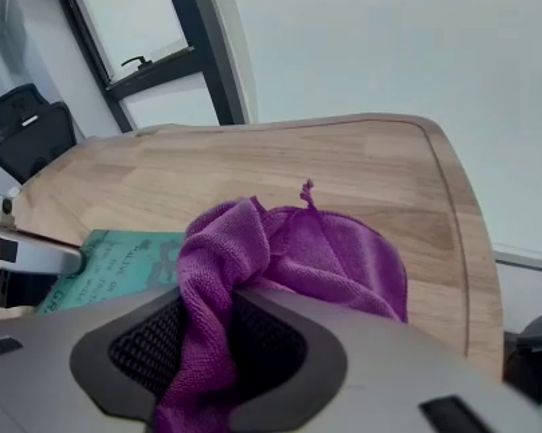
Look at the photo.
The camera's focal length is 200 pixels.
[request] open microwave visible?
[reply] no
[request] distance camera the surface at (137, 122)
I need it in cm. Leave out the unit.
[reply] 97.0
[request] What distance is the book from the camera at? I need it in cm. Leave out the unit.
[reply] 13.8
